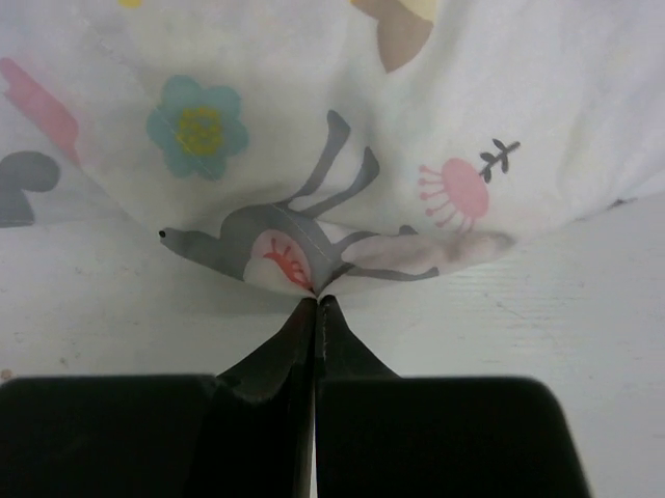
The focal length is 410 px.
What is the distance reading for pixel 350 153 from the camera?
0.129m

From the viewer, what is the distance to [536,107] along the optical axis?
0.127 m

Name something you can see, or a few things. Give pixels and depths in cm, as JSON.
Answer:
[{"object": "cloth", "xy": [311, 125], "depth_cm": 12.4}]

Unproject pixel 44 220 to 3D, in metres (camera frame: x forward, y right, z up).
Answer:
(0.133, -0.095, 0.010)

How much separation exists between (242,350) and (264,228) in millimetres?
53

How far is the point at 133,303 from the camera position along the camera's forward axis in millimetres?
148

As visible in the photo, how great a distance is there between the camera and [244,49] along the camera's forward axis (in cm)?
11.4

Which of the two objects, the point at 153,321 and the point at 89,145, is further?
the point at 153,321

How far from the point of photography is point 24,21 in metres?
0.109

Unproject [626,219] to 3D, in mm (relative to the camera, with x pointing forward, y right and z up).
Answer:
(146, 105, 12)

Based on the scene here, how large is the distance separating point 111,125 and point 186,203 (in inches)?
1.23

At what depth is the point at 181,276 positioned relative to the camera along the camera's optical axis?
145 millimetres

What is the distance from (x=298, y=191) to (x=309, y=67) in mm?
37

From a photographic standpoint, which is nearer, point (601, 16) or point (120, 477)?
point (120, 477)

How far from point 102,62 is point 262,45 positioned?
0.150 feet

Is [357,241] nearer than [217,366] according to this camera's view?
Yes

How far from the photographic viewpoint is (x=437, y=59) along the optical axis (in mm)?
118

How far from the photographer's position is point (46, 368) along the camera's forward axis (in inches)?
6.24
